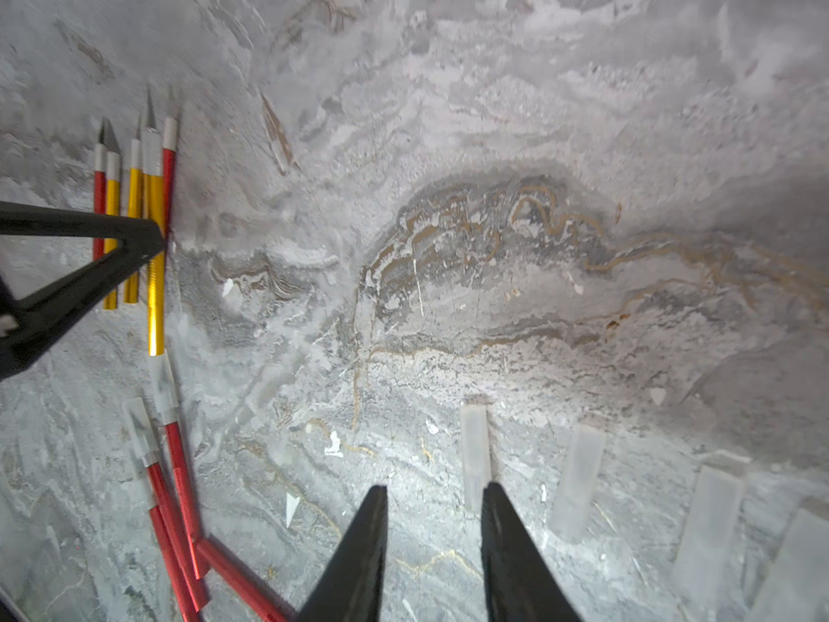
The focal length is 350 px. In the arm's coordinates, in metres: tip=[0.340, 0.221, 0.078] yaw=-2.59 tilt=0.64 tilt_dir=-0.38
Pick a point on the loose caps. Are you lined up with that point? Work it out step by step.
Loose caps: at (474, 458)
Spot straight below the gripper: (501, 432)
Gap right in the picture ≈ -0.009 m
Gap up in the picture ≈ -0.009 m
Picture right, in the arm's axes = (cos(yaw), sin(yaw)) = (cos(-2.59), sin(-2.59)) = (-0.852, -0.524)
Picture up, in the arm's axes = (-sin(yaw), cos(yaw)) = (0.524, -0.852)
Move = gap right × picture right + gap up × picture up = -0.009 × (-0.852, -0.524) + (-0.009) × (0.524, -0.852) = (0.003, 0.012) m
Goal = tip + move = (0.340, 0.221) + (0.003, 0.012) = (0.343, 0.233) m
Distance to move = √(0.003² + 0.012²) = 0.012 m
Lined up (within 0.02 m)? 0.012 < 0.02, so yes
